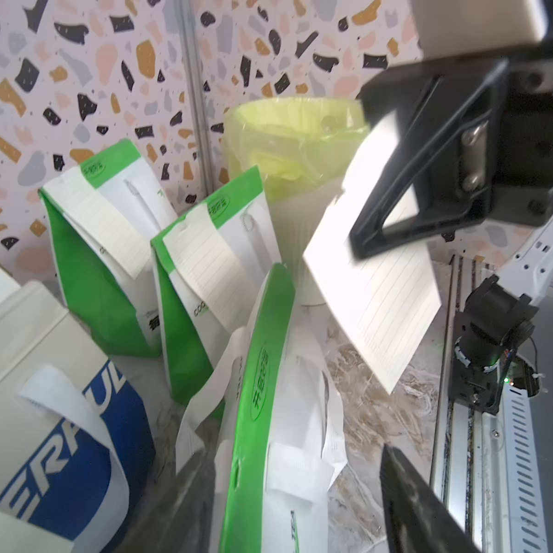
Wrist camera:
**Which side of the cream ruled takeout receipt at column 380, row 292, left or right as the camera sees it, would you poke so that it slides closer to the cream-white ruled paper receipt at column 205, row 260?**
right

**Should someone push the cream-white ruled paper receipt at column 205, row 260 leftward, as the camera sees it, to bring it within the gripper's reach?**
no

